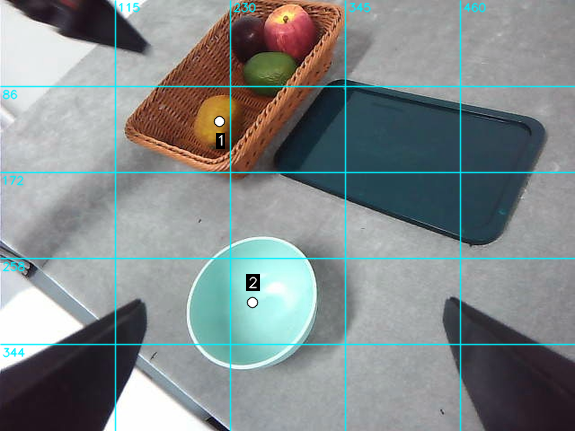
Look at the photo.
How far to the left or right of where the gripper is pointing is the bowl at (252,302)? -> left 44mm
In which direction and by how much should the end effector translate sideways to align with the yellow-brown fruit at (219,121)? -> left 93mm
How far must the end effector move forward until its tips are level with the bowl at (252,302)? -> 246mm
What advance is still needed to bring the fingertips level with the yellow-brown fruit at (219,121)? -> 406mm
